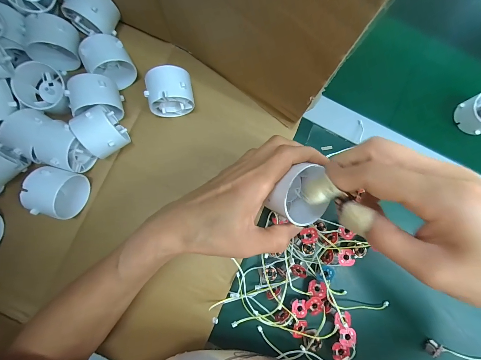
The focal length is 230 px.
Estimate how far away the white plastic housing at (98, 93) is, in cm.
25.7
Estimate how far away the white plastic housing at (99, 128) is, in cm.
25.3
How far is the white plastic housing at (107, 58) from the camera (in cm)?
26.4
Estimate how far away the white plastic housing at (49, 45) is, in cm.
26.8
